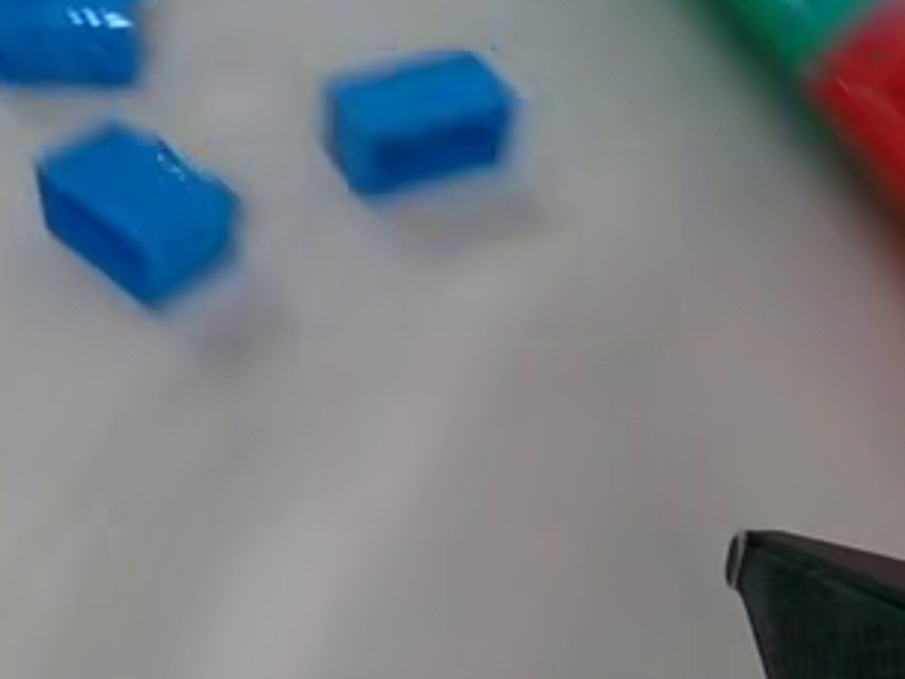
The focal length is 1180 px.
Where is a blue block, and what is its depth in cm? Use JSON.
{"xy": [126, 203], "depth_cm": 20.3}
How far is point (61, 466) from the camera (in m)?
0.18
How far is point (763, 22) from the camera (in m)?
0.22
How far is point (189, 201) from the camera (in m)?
0.20
